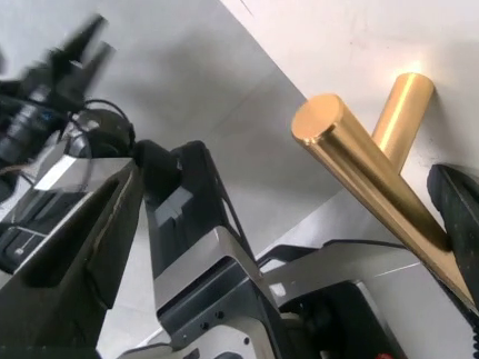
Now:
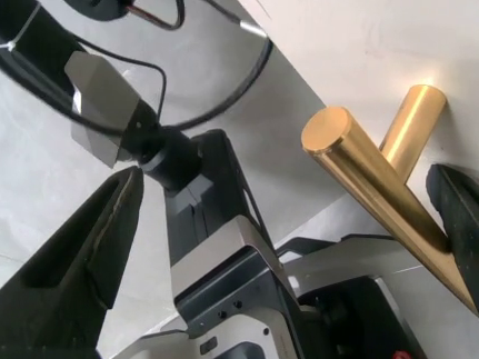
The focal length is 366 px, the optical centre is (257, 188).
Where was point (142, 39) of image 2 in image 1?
[122, 54]
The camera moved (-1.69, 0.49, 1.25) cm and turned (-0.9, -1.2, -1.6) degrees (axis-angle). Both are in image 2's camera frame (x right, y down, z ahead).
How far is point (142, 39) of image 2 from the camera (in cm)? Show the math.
Same point in image 1: (122, 54)
Lens distortion: small
With the camera's turn undone = (122, 54) rotated by (0.9, 1.2, 1.6) degrees = (134, 45)
Disparity in x = 134 − 142 = -8 px, too small to triangulate
Estimated depth ≈ 59.2 cm
